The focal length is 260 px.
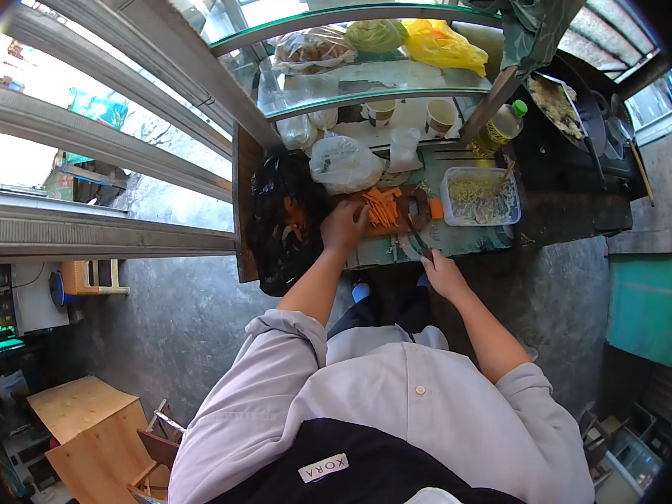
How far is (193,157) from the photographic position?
155.1 cm

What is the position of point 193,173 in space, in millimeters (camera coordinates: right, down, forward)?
(-253, -143, 396)

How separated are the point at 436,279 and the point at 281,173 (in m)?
0.367

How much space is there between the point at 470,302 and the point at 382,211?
0.941 ft

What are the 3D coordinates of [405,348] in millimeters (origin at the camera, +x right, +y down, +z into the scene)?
(90, 122, 306)

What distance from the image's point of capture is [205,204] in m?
1.436

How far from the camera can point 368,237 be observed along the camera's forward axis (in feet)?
2.018

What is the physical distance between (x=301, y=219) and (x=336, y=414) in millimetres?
472

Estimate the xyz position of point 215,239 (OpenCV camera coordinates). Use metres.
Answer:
(-0.217, -0.024, 0.433)

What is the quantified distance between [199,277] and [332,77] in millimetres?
1393

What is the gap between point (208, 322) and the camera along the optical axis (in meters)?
1.462

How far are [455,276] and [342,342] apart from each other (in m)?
0.255

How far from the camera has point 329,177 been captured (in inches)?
20.76

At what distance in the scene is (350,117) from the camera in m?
0.593

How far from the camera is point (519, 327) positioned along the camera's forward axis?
1.263 metres

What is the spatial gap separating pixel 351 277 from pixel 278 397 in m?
1.125

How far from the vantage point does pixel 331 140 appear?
513 millimetres

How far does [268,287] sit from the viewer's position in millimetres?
550
